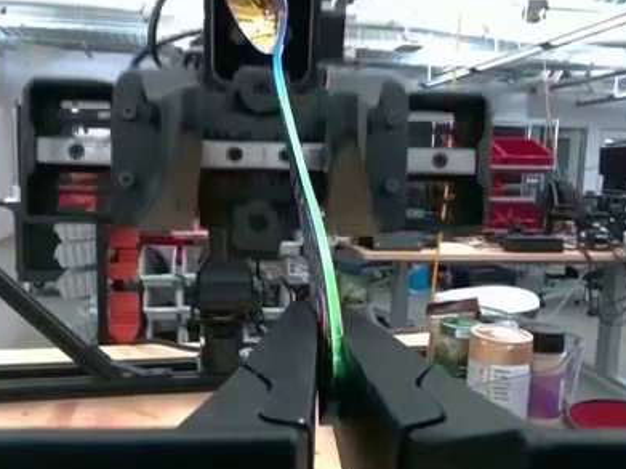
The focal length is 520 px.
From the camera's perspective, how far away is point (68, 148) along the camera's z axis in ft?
0.625

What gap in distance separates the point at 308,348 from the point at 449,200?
15.0 cm

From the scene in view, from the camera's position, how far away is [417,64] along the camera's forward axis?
5195 mm

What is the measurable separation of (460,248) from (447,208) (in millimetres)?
2351

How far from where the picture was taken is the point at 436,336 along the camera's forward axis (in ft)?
1.928

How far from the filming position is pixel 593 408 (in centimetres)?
48.9

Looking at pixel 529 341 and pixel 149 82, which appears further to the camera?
pixel 529 341

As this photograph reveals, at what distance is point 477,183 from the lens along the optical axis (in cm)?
21.0

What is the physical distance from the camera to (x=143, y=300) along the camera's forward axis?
2.470 metres

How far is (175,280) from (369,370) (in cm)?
240.2

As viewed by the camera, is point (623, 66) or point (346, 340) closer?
point (346, 340)

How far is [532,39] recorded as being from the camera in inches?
195.12

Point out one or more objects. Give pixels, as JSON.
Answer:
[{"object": "iridescent spoon", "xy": [304, 215]}]

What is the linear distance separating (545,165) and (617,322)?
168.4 cm

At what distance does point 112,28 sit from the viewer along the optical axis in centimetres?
446.0

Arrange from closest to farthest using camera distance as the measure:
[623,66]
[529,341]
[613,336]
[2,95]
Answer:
[529,341] → [613,336] → [2,95] → [623,66]

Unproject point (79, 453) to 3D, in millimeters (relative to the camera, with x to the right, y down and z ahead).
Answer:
(-16, 15, 33)

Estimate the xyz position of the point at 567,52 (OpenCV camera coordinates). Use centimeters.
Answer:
(239.3, -172.9, 509.5)
